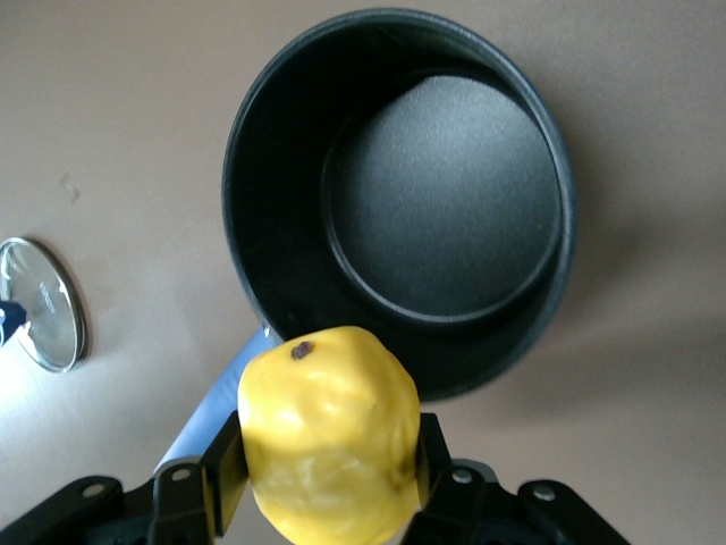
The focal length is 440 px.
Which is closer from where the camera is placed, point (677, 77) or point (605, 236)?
point (677, 77)

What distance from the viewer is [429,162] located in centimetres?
25.4

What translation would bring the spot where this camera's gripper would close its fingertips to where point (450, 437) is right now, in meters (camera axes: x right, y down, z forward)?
(0.069, 0.052, 0.135)

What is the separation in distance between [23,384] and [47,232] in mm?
271

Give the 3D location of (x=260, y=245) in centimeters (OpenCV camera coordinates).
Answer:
(-6.1, -1.6, 25.2)

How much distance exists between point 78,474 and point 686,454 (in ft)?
2.302

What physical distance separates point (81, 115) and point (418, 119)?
35.6 cm

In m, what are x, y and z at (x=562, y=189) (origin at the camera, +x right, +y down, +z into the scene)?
(0.071, -0.031, 0.158)

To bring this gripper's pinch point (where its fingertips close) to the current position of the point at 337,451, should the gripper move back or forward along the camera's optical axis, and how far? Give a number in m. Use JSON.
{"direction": "back", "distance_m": 0.037}

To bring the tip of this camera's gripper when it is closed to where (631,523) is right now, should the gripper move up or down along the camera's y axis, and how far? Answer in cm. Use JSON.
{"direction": "down", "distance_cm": 8.4}

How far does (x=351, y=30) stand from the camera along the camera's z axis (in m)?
0.180

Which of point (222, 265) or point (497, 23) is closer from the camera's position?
point (497, 23)

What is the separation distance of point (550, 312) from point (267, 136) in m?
0.163

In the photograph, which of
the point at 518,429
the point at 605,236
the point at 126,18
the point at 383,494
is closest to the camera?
the point at 383,494

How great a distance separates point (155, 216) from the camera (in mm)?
400

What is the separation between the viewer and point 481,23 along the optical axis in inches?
9.07

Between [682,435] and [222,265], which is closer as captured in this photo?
[682,435]

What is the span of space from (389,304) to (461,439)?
4.12 inches

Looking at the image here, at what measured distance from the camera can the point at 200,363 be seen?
0.417 m

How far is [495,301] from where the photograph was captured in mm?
250

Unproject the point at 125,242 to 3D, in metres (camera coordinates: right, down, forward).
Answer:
(-0.238, -0.032, 0.432)

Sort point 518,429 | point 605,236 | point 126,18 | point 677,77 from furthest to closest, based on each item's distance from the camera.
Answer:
point 126,18 → point 518,429 → point 605,236 → point 677,77

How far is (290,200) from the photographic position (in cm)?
26.9

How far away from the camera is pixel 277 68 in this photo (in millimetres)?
196

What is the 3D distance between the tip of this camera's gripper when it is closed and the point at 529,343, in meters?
0.082

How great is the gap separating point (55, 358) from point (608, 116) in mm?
615

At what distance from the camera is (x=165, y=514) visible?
0.321 ft
